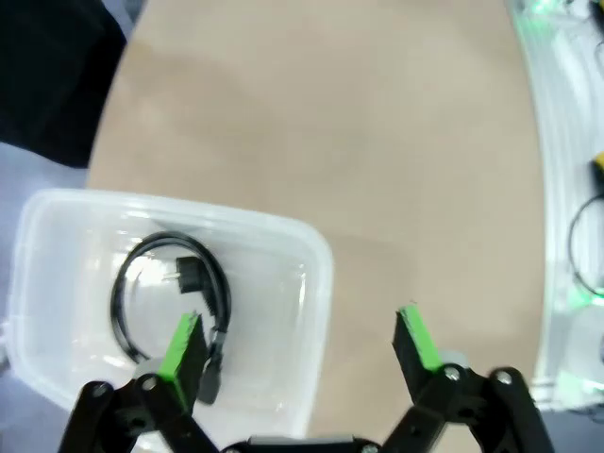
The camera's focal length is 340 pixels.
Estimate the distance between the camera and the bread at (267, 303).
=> Can't see any bread.
How far does pixel (182, 197) lie from the point of view of this shot?
=> 0.388 m.
i need the depth for pixel (143, 163)
=> 0.400 m.
Of the two, pixel (237, 309) and the bin at (317, 273), which is closest to the camera?
=> The bin at (317, 273).
